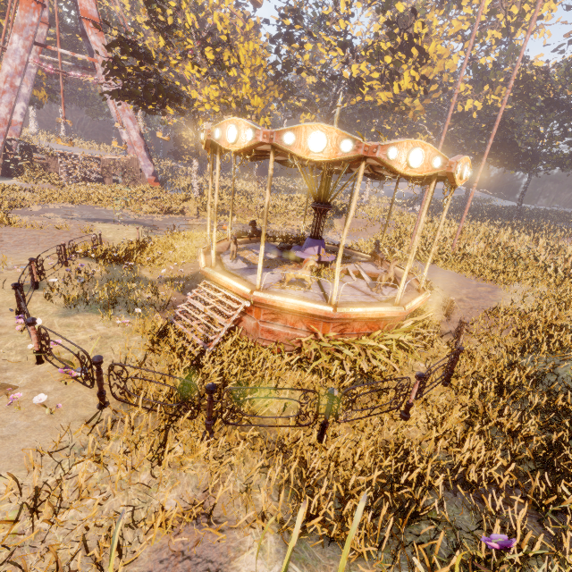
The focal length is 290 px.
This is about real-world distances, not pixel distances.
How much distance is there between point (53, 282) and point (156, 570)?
861cm

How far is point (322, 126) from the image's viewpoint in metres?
5.50

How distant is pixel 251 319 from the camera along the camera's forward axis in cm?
787

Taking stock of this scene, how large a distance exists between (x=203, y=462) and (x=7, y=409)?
3.41 metres

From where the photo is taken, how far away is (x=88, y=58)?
94.7 ft

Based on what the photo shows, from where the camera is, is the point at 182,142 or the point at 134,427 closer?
the point at 134,427

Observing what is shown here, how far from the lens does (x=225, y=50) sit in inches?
952

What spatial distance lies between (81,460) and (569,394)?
369 inches

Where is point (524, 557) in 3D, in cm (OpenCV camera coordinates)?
(287, 327, 344)

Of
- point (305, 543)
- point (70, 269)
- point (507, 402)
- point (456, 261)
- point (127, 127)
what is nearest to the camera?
point (305, 543)

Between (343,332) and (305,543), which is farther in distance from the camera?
(343,332)

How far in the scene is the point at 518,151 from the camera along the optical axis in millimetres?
33656

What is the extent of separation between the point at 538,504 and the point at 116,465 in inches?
235

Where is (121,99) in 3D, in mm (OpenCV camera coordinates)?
(-13386, -15210, 23344)

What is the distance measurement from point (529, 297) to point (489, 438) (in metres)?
7.89

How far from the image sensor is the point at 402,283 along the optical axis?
7387 mm

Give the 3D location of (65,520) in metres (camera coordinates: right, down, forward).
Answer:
(-2.66, 2.84, 3.46)

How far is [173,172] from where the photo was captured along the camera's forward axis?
55.2m

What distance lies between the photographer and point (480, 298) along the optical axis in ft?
36.8

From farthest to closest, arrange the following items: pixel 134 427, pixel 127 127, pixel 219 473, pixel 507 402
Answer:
pixel 127 127 → pixel 507 402 → pixel 134 427 → pixel 219 473

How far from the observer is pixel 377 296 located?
8320mm

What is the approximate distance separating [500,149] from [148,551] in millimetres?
50702

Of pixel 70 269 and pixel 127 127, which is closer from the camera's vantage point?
pixel 70 269
